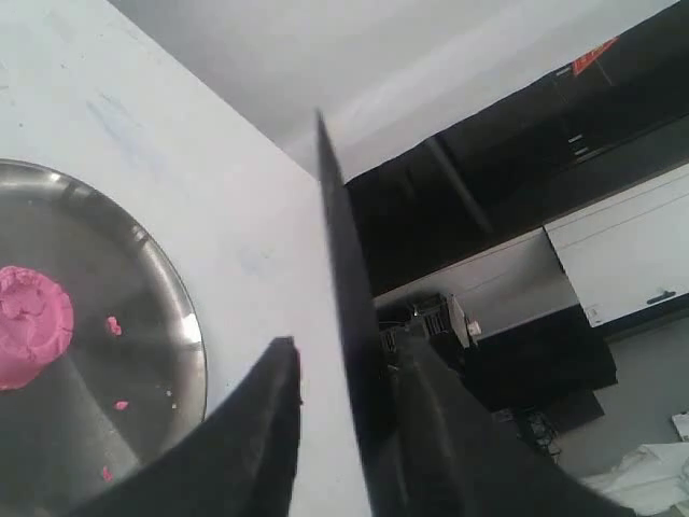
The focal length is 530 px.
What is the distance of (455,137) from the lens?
262.7cm

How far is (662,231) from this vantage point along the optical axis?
2390mm

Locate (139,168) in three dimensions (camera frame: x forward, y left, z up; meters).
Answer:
(0.546, 0.209, 0.067)

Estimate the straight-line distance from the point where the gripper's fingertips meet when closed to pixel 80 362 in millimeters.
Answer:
317

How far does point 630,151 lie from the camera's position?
2.369 m

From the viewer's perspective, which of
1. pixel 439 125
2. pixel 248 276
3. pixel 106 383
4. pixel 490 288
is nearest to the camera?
pixel 106 383

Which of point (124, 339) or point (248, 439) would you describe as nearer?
point (248, 439)

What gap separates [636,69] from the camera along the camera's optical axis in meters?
2.379

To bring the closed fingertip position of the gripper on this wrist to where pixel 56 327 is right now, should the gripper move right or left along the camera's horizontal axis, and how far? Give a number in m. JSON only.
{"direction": "left", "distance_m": 0.181}

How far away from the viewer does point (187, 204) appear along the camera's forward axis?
594mm

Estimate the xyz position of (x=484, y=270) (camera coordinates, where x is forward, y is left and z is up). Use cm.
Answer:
(279.7, -74.4, -19.3)

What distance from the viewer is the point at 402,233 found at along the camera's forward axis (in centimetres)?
297.4

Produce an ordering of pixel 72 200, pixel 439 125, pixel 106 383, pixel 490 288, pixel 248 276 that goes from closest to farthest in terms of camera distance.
pixel 106 383, pixel 72 200, pixel 248 276, pixel 439 125, pixel 490 288

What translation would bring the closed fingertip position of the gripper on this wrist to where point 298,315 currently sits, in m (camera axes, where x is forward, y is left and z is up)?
(0.589, 0.062, -0.076)

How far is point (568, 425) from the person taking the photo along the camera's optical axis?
4.031m

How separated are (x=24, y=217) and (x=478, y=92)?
86.9cm

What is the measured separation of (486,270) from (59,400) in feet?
8.616

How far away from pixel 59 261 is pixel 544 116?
2.493 meters

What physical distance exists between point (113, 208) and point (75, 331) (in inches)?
4.71

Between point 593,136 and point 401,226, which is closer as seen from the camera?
point 593,136

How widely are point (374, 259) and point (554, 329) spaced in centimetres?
168.8

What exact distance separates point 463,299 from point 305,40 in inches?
94.87

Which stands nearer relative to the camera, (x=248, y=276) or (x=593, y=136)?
(x=248, y=276)

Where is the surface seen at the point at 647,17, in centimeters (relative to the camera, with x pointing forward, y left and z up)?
(99.1, -56.3, 40.1)

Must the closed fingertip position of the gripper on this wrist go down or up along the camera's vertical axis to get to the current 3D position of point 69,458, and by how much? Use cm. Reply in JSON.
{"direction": "down", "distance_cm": 10.8}

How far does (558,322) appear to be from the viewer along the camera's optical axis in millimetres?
3690

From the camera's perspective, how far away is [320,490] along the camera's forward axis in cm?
56.3
